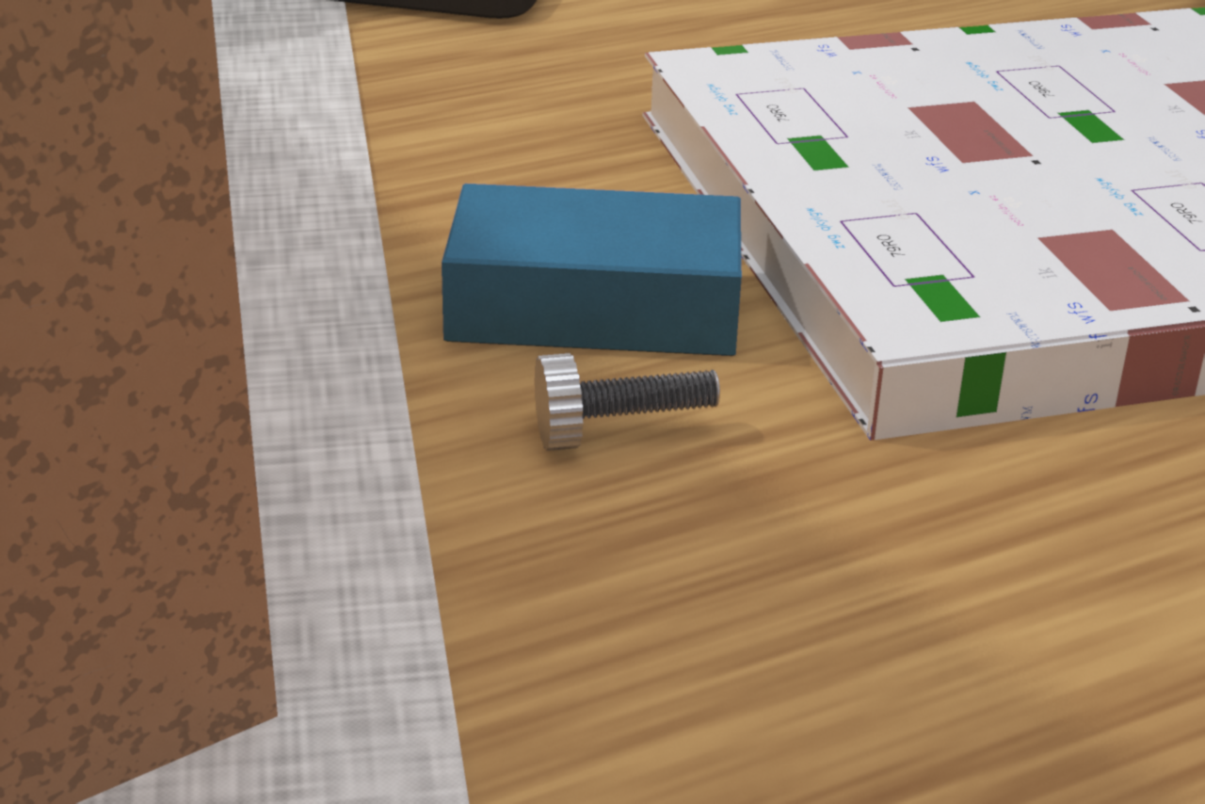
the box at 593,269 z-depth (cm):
40
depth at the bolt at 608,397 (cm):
37
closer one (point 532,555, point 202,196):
point 202,196
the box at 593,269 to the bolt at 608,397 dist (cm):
4
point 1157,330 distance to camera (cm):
39
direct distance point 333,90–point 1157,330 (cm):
24
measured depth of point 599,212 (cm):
42
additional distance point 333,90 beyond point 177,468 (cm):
25
